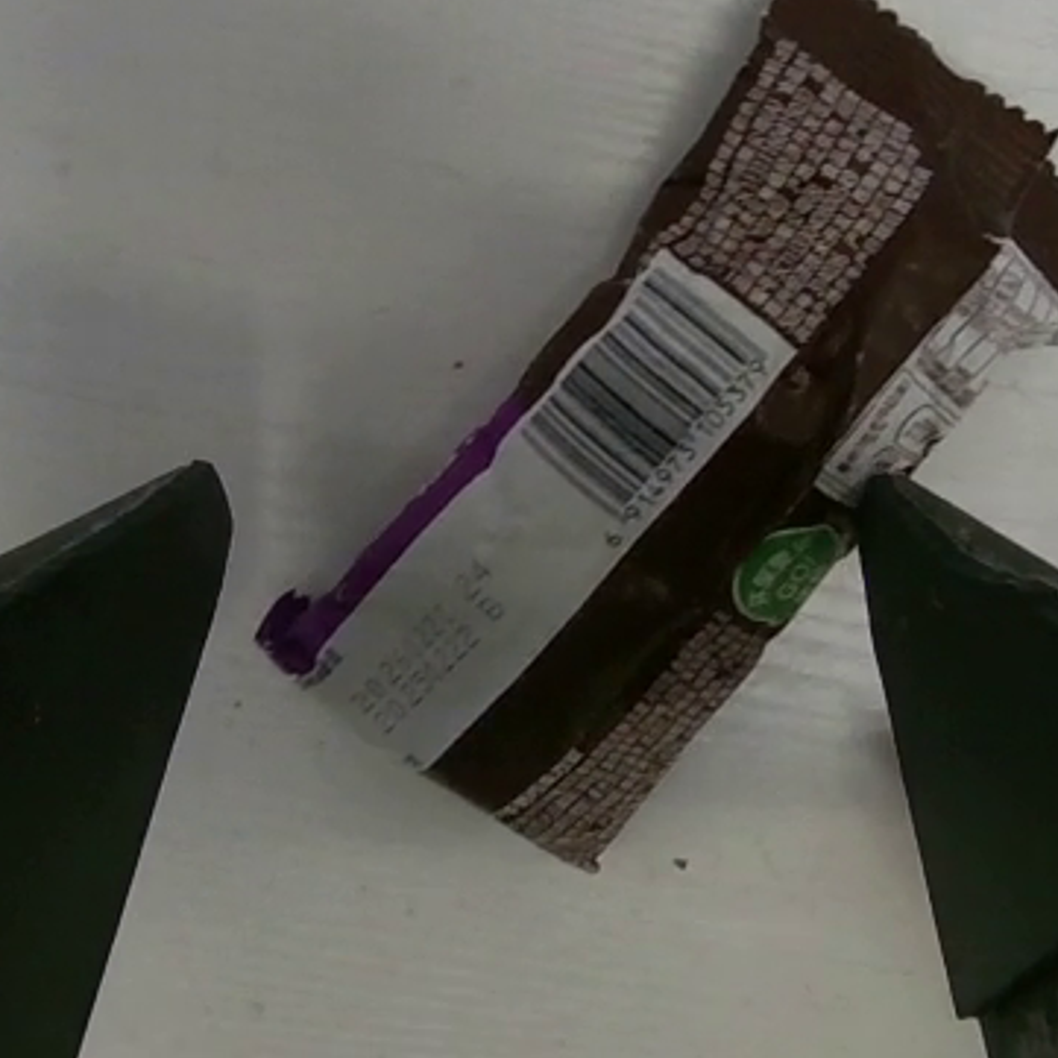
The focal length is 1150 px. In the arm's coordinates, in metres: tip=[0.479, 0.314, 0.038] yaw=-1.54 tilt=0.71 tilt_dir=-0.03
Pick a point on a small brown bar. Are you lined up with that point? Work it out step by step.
Small brown bar: at (707, 432)
Going straight down, the gripper lands at: (541, 502)
Error right in the image ~ 0.020 m
Error up in the image ~ 0.010 m
Image right, in the arm's axes = (cos(yaw), sin(yaw)) = (cos(-1.54), sin(-1.54)) = (0.031, -1.000)
Image up, in the arm's axes = (-sin(yaw), cos(yaw)) = (1.000, 0.031)
Move = error right * image right + error up * image up = 0.020 * (0.031, -1.000) + 0.010 * (1.000, 0.031) = (0.011, -0.020) m
Target = tip + move = (0.479, 0.314) + (0.011, -0.020) = (0.490, 0.294) m
Distance to move = sqrt(0.011**2 + (-0.020)**2) = 0.023 m
Lined up (within 0.02 m)? 0.023 >= 0.02, so no
